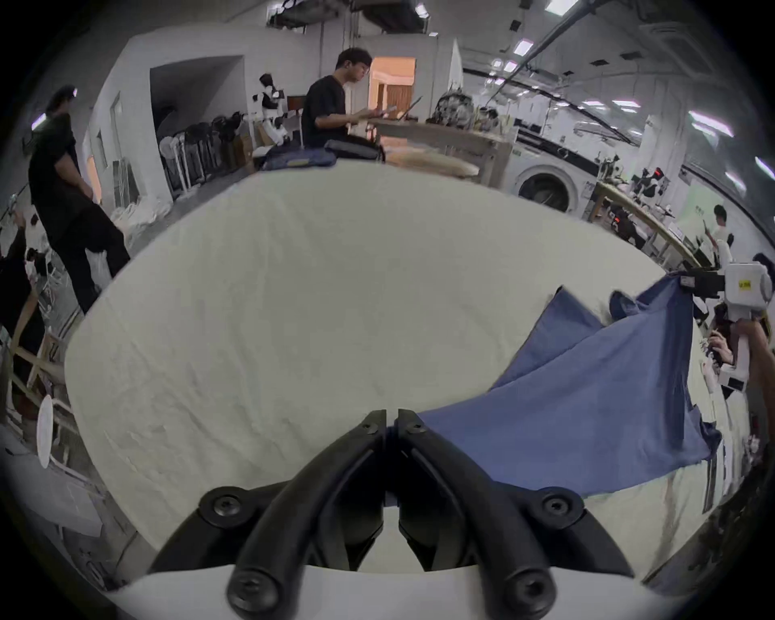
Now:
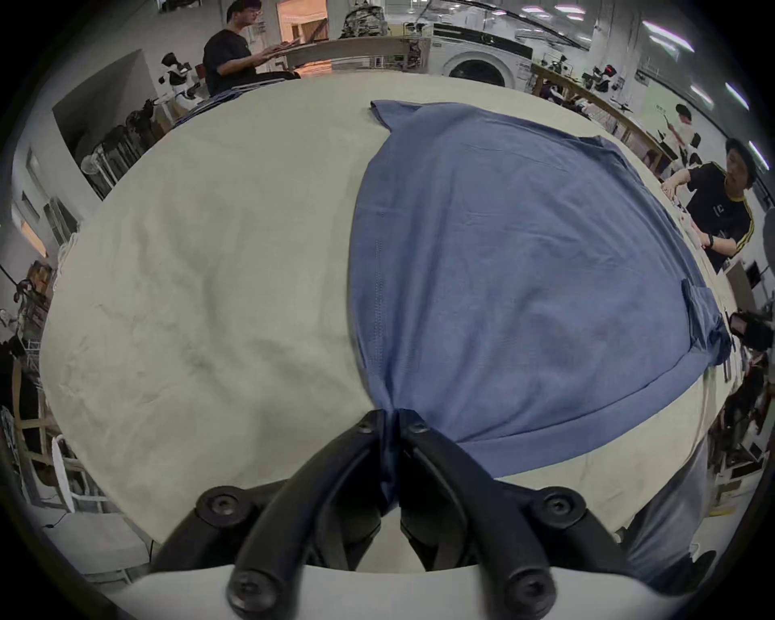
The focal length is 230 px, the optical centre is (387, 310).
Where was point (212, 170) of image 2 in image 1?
[328, 310]
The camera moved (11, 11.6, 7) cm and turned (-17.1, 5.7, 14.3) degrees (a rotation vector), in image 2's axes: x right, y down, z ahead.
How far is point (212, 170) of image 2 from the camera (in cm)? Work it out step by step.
In image 1: (328, 310)
Lens distortion: too large to triangulate
Depth by eye ≈ 19.8 cm
